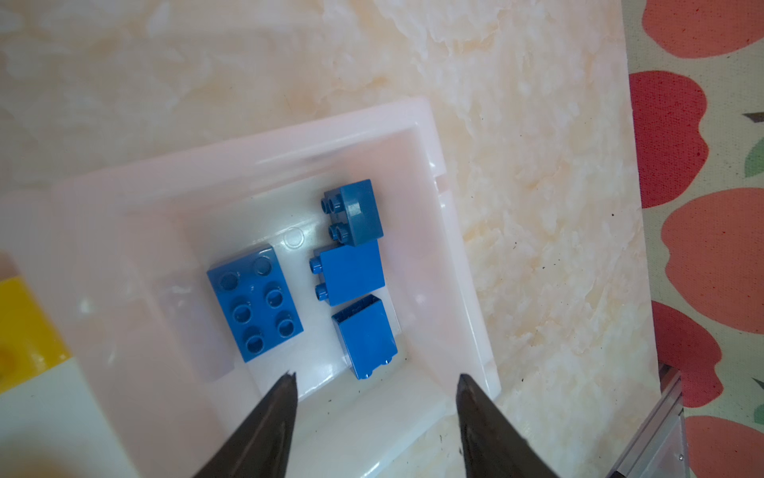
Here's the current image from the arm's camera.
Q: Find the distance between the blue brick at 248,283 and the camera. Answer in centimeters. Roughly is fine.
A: The blue brick at 248,283 sits about 13 centimeters away.
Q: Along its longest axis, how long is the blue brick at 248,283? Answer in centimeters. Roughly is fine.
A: I make the blue brick at 248,283 about 5 centimeters.
